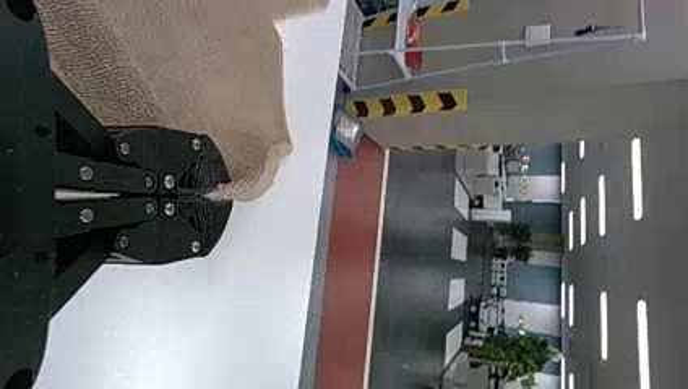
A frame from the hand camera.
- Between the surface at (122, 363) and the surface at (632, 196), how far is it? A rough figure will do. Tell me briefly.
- ~23 ft
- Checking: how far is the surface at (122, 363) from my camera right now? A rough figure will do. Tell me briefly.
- 1 ft, roughly.
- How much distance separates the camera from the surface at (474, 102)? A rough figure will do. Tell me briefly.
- Somewhere near 7 ft.
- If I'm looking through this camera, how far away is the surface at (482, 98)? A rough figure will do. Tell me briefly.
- 7 ft, roughly.
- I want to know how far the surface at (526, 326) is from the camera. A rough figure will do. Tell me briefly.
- I'd say 41 ft.
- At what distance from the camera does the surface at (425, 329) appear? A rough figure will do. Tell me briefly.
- Roughly 16 ft.
